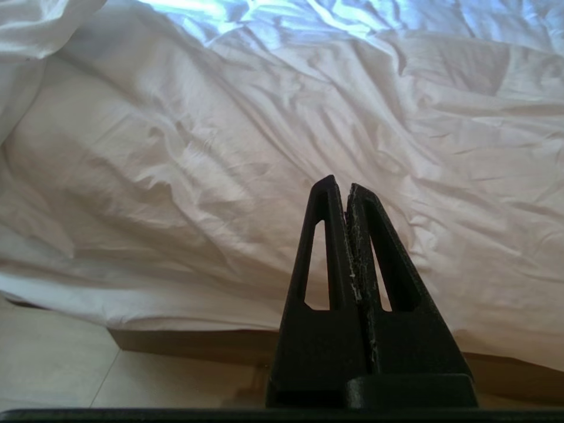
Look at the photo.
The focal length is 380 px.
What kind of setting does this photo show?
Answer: It shows an indoor space with a bed covered in white fabric, beside a pale tiled floor.
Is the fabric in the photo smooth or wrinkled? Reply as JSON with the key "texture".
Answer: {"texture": "wrinkled"}
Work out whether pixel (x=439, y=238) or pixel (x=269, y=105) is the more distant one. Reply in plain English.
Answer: Pixel (x=269, y=105), I'd say.
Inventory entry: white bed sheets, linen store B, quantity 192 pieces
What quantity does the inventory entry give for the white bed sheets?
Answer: The inventory entry gives a quantity of 192 pieces.
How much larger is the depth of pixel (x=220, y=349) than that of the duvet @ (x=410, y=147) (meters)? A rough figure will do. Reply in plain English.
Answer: 0.36 m behind.
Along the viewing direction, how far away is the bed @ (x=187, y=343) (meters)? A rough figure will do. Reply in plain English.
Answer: It's roughly 0.78 m from the lens.
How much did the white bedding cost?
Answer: I can't tell from the photo what the bedding cost.
